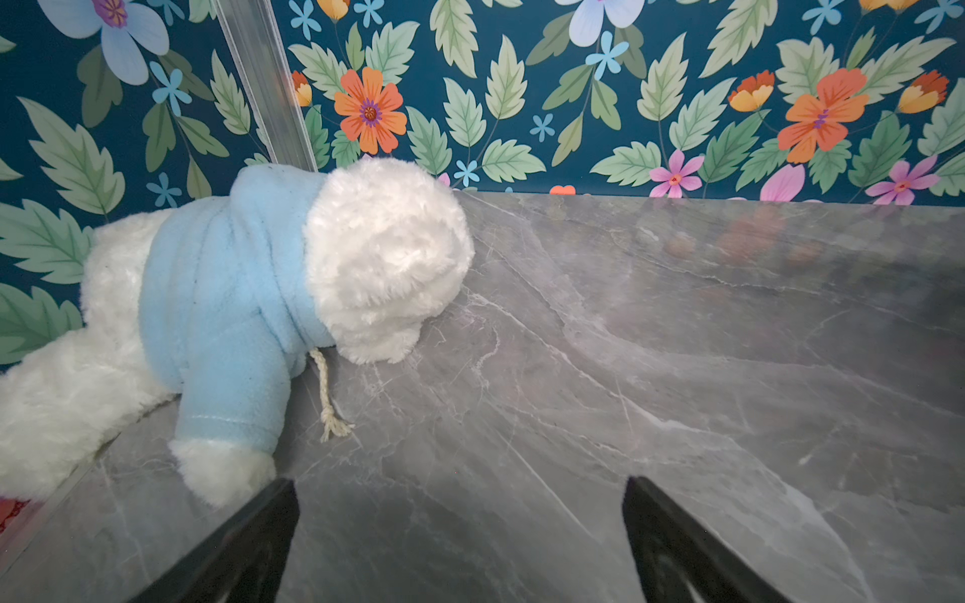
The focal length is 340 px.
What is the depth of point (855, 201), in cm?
38.9
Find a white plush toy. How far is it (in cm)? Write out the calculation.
Position in the image: (222, 285)
Opposite edges: (114, 223), (284, 408)
Size in the image = sqrt((284 - 114)^2 + (408 - 223)^2) = 251 px
True size ≈ 13.2 cm
Distance = focal length * true size / size in the image = 340 * 13.2 / 251 = 17.9 cm
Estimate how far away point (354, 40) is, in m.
0.366
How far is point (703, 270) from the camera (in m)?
0.297
